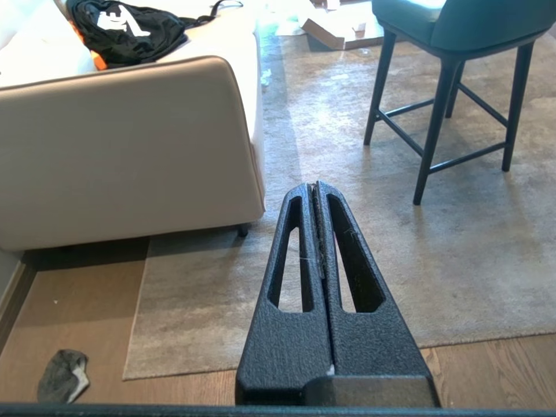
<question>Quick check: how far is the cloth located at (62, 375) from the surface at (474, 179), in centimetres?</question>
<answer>about 146.3cm</answer>
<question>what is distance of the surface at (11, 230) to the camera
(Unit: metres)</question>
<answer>about 1.114m</answer>
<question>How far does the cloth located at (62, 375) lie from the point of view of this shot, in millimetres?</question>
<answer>about 1035mm</answer>
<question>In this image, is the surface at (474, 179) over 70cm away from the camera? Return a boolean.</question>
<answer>true</answer>
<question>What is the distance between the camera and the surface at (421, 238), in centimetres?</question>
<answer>about 120.7cm</answer>
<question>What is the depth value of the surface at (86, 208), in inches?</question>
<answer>about 41.8in</answer>
